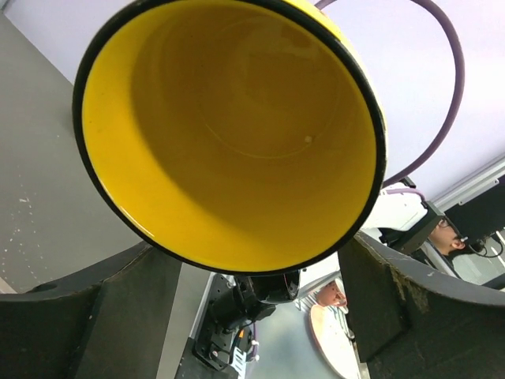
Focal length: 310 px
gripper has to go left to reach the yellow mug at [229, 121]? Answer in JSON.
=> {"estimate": true}
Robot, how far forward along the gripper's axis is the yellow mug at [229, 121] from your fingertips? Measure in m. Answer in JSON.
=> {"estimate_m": 0.048}
